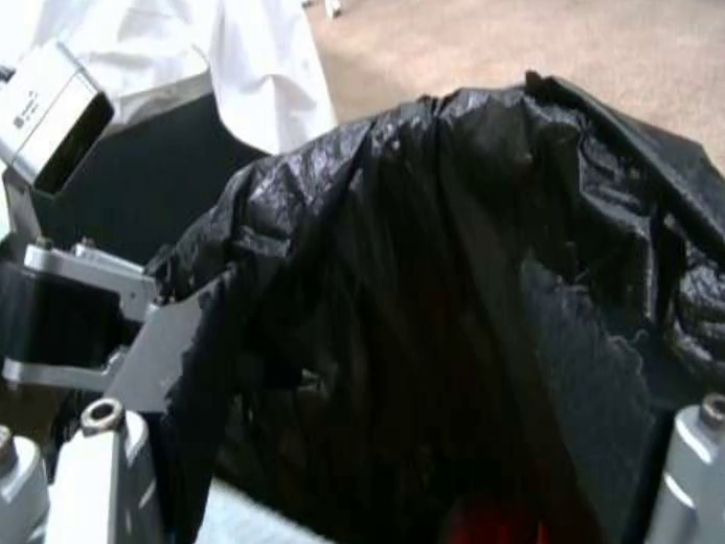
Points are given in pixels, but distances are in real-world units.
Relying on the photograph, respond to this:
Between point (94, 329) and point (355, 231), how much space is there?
109 millimetres

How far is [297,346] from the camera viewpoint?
0.223 meters

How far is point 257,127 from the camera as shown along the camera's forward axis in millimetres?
594

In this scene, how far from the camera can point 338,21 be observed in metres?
2.246

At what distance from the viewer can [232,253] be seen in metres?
0.219

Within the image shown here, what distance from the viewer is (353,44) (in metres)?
1.933

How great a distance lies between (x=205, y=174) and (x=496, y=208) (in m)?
0.520

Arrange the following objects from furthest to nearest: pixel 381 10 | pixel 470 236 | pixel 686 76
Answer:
1. pixel 381 10
2. pixel 686 76
3. pixel 470 236

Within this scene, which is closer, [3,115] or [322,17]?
[3,115]

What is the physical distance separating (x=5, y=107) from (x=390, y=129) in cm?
15.7

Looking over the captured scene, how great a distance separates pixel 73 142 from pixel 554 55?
1.435m

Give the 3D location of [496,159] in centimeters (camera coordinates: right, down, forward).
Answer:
(4.4, -2.8, 17.1)

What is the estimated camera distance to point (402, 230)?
0.196 m

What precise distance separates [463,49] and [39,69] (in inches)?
60.96

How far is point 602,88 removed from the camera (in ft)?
4.036

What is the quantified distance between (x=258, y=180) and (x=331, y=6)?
2.279 meters

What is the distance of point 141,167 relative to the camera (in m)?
0.603

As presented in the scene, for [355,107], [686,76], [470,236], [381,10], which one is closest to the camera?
[470,236]

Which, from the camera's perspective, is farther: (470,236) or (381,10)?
(381,10)

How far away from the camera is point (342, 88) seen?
162.7 centimetres

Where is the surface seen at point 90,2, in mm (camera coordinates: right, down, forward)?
(-285, -211, 536)

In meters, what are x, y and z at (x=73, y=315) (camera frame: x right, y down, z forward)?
(-0.112, 0.013, 0.195)

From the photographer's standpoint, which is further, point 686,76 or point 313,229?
point 686,76
